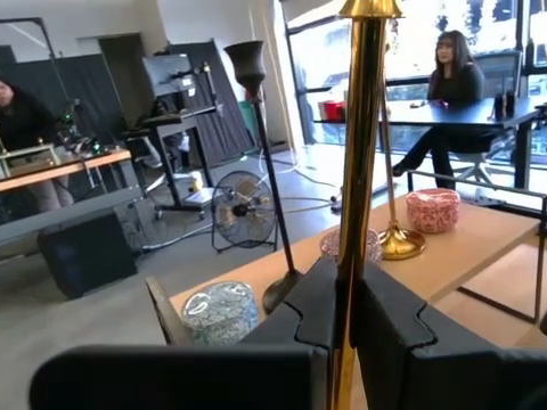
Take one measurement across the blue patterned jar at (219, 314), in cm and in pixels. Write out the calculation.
Physical size: about 5.9 cm
Edges: (184, 323), (256, 305)
Apparent size = sqrt((256 - 184)^2 + (323 - 305)^2) = 74 px
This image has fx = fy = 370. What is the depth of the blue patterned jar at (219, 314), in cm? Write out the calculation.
Distance = focal length * physical size / apparent size = 370 * 5.9 / 74 = 29.5 cm
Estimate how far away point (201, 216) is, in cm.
348.9
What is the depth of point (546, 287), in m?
0.547
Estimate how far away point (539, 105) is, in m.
2.062
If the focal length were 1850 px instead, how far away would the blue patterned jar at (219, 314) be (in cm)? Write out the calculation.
Distance = focal length * physical size / apparent size = 1850 * 5.9 / 74 = 147.5 cm
